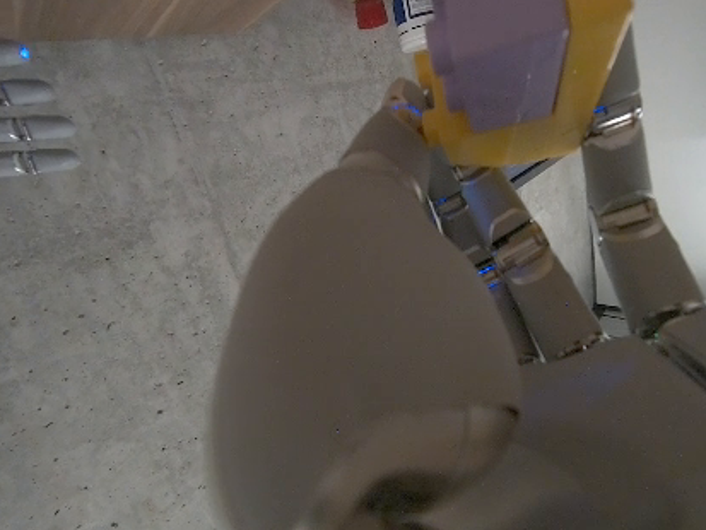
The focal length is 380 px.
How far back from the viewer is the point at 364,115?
1.030 m

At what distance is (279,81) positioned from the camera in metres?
0.890

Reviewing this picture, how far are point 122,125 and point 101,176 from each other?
8.8 cm

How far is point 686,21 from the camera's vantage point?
1.405 m

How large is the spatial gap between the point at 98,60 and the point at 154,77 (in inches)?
3.02

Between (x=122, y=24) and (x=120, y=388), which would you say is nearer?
(x=122, y=24)

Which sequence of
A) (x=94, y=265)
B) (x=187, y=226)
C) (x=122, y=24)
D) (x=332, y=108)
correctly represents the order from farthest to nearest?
(x=332, y=108) → (x=187, y=226) → (x=94, y=265) → (x=122, y=24)

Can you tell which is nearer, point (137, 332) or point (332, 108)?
point (137, 332)

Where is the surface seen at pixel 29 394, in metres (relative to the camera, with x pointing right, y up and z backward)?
(-0.494, -0.188, -0.701)

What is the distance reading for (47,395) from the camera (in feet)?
2.340

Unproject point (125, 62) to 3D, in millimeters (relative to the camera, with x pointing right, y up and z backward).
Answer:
(-375, 317, -738)

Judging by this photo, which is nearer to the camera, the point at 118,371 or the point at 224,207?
the point at 118,371

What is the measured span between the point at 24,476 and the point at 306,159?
715 millimetres

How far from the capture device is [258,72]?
33.98 inches

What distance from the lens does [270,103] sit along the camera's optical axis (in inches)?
34.83

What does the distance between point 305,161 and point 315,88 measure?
0.532ft

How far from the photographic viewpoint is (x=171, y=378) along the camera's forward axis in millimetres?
816

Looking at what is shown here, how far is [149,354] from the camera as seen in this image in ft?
2.594

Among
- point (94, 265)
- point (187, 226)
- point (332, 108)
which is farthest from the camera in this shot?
point (332, 108)

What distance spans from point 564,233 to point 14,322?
203.7 centimetres

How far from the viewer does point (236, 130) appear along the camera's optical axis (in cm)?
84.8

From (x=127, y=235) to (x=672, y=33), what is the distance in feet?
6.952

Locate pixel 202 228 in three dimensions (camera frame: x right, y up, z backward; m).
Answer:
(-0.288, 0.066, -0.827)
